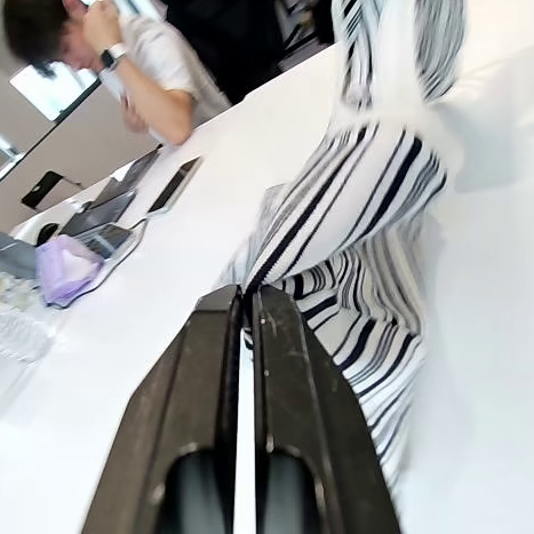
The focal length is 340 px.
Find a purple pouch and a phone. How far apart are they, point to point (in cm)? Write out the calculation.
Purple pouch: at (68, 265), depth ~ 57.0 cm
Phone: at (161, 205), depth ~ 62.0 cm
Gap in the image plane ~ 17.8 cm
Depth gap = 62.0 - 57.0 = 5.0 cm
Total distance = sqrt(gap in the image plane**2 + depth gap**2) = sqrt(17.8**2 + 5.0**2) = 18.5 cm
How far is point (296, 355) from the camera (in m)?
0.07
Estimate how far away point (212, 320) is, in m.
0.07
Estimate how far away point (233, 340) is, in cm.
7.0
